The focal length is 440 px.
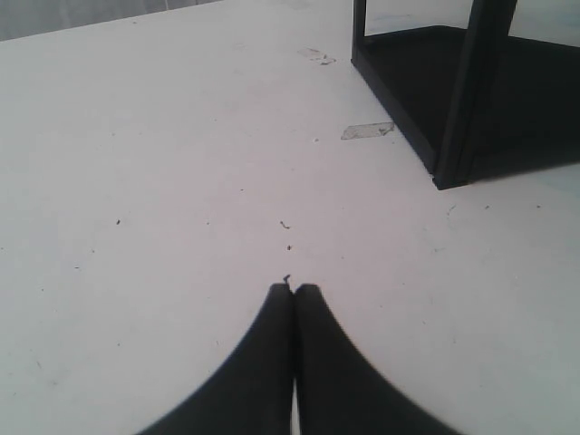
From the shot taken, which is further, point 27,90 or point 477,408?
point 27,90

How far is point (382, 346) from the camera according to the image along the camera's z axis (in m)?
0.262

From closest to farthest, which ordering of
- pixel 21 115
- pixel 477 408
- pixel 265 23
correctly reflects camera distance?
pixel 477 408 → pixel 21 115 → pixel 265 23

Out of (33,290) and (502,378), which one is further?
(33,290)

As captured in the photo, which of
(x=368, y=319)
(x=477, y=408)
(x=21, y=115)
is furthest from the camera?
(x=21, y=115)

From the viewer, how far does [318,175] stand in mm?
398

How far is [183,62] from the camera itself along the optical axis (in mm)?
606

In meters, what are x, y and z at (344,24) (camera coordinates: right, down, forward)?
(0.086, -0.262, 0.680)

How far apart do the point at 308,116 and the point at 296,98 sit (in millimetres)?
45

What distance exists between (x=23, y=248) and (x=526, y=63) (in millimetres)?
536

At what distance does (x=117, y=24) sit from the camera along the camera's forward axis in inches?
28.81

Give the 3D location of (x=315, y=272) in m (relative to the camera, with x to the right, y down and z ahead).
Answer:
(0.019, 0.052, 0.311)

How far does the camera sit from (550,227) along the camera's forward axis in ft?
1.082

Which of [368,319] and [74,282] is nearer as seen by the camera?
[368,319]

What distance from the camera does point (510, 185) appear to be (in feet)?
1.219

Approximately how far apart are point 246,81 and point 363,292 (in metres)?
0.347

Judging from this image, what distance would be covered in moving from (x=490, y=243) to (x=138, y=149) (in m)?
0.332

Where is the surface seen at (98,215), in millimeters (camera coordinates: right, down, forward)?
(-159, 15, 375)

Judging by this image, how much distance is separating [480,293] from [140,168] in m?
0.310

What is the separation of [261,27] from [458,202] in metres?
0.460

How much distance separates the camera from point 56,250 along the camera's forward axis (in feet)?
1.134

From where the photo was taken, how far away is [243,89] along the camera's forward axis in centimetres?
53.9

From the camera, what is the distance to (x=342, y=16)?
70.6 cm
